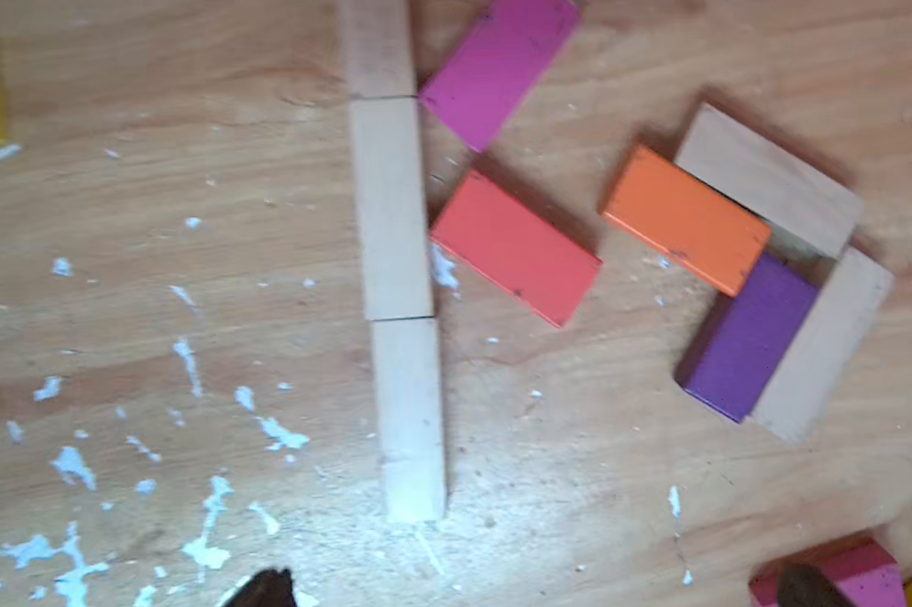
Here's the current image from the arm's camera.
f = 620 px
To bring the purple block at pixel (517, 37) into the middle of the view after focusing on the orange wooden block at pixel (664, 208), should I tell the operator to pan left or right? -> left
From the camera's view, to catch the orange wooden block at pixel (664, 208) before it topples sideways into the purple block at pixel (517, 37), put the support on its right or left side? -> left
